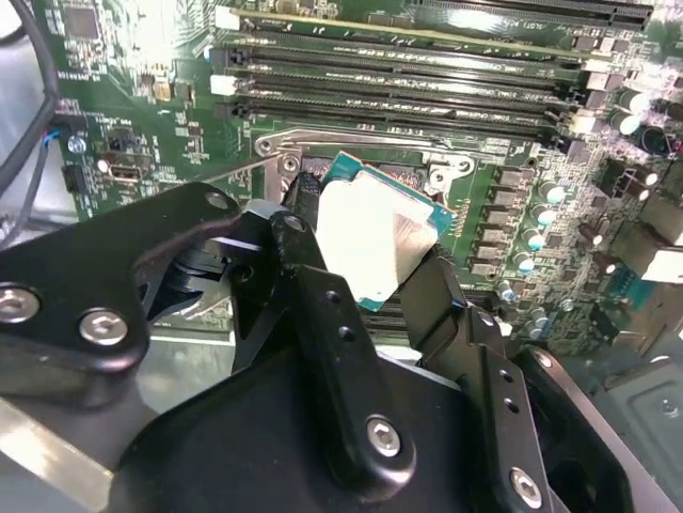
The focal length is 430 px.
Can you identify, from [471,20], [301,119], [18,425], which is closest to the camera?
[18,425]

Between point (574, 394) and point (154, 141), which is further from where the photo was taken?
point (154, 141)

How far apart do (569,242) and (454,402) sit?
172 mm

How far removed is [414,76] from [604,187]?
108 millimetres

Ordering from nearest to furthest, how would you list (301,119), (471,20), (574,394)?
(574,394), (471,20), (301,119)

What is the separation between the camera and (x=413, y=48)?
17.0 cm

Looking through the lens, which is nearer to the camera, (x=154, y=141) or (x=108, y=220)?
(x=108, y=220)

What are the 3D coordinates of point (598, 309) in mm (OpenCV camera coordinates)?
(150, 32, 243)

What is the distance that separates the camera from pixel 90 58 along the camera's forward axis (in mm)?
176

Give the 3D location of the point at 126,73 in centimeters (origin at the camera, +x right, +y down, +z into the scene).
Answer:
(-9.1, -7.7, 17.9)

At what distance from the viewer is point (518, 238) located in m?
0.222

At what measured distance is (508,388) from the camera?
8.9 cm

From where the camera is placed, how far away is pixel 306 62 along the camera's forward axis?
0.173 meters

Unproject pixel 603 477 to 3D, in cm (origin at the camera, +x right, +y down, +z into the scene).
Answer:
(5.4, 4.5, 8.5)

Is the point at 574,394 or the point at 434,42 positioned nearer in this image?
the point at 574,394

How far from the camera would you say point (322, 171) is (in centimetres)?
19.9

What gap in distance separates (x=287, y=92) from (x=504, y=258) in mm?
140

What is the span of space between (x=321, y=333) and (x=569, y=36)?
0.167 meters

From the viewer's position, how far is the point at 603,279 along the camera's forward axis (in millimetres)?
236

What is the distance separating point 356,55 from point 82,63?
4.55 inches

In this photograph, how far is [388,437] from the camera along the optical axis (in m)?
0.062

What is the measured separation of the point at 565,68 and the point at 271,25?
0.119m

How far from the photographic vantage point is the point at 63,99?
0.606 feet
